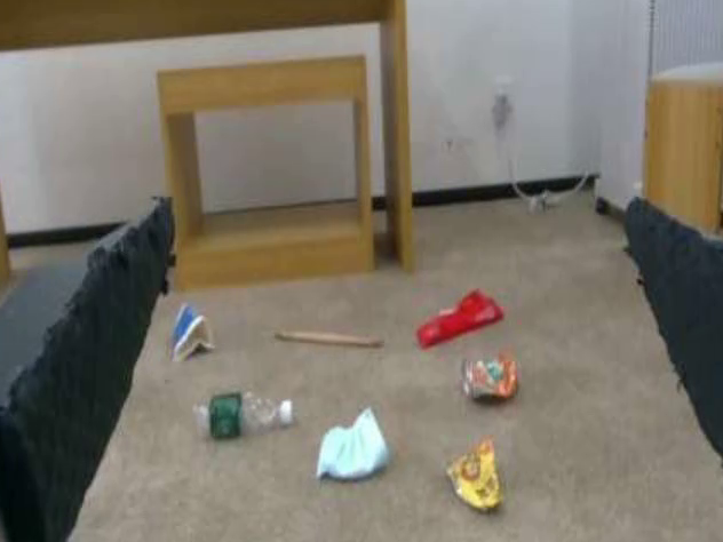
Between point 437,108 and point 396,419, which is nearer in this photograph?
point 396,419

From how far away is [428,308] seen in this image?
1.425 metres

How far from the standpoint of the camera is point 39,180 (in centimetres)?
209.7

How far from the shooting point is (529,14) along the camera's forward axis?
2.163 metres

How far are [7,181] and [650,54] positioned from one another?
2295 mm

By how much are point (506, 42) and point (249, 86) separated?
3.759 ft

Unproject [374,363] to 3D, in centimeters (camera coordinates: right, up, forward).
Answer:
(2.9, -14.6, 120.0)

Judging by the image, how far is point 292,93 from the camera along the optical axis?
1.553 m

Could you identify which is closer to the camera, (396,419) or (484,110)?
(396,419)

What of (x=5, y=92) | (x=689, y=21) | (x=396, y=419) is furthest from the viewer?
(x=5, y=92)

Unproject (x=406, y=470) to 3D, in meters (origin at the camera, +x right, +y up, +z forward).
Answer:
(0.073, -0.238, 0.901)

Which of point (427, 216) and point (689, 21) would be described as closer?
point (689, 21)

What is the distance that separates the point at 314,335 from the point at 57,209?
4.541ft

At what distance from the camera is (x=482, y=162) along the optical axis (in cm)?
227.3

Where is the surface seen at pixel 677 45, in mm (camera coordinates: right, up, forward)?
(968, 519, 1648)

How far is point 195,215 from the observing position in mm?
1861

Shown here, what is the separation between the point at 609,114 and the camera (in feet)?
6.209

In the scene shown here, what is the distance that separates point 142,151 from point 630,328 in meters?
1.755

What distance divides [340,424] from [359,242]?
689mm

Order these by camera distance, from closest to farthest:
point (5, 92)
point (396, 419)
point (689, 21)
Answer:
point (396, 419), point (689, 21), point (5, 92)

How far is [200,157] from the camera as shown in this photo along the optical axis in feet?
7.084

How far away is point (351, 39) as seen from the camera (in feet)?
7.053

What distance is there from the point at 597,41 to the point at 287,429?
73.49 inches
